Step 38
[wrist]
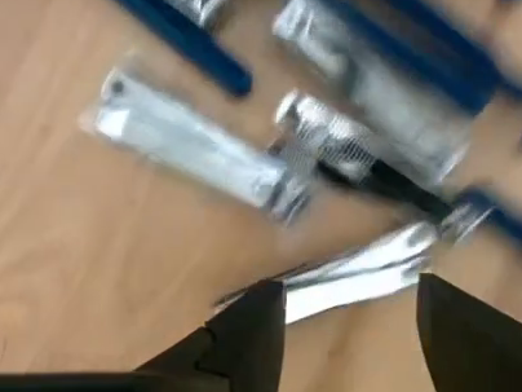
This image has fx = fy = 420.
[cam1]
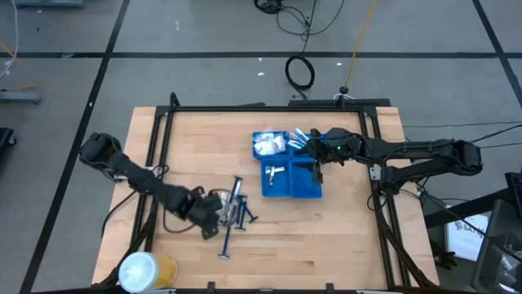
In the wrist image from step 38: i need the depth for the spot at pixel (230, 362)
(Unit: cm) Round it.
The camera sees the spot at pixel (230, 362) at a depth of 6 centimetres.

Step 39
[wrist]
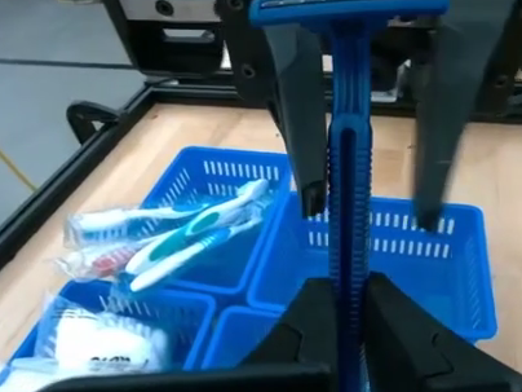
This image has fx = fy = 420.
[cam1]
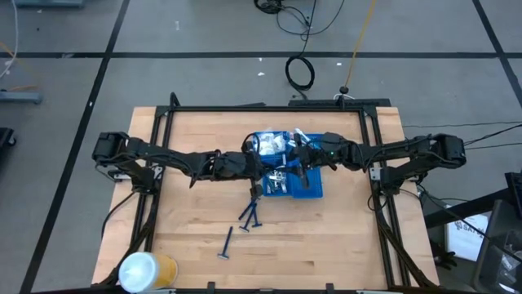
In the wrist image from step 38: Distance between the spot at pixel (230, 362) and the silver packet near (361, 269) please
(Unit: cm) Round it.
The estimated distance from the silver packet near (361, 269) to the spot at pixel (230, 362) is 9 centimetres.

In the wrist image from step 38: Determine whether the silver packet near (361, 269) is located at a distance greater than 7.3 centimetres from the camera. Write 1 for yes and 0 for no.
1

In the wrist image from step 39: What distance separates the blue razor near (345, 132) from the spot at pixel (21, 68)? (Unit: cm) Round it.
The spot at pixel (21, 68) lies at a distance from the blue razor near (345, 132) of about 350 centimetres.

